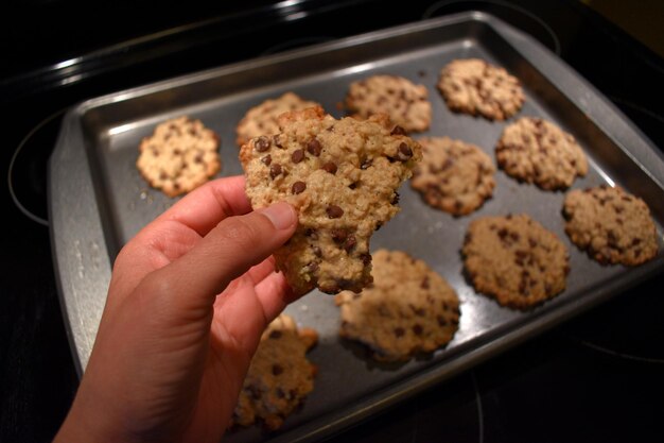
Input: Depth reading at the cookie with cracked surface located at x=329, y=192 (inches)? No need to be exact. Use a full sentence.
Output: From the look of it, the cookie with cracked surface located at x=329, y=192 is 10 inches from the camera.
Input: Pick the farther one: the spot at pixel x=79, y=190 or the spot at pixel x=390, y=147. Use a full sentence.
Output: Of the spot at pixel x=79, y=190 and the spot at pixel x=390, y=147, the camera is farther from the spot at pixel x=79, y=190.
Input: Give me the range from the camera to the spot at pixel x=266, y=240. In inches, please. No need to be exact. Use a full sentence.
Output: From the look of it, the spot at pixel x=266, y=240 is 9 inches from the camera.
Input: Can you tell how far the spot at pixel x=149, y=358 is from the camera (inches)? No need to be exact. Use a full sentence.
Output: The image puts the spot at pixel x=149, y=358 at a depth of 9 inches.
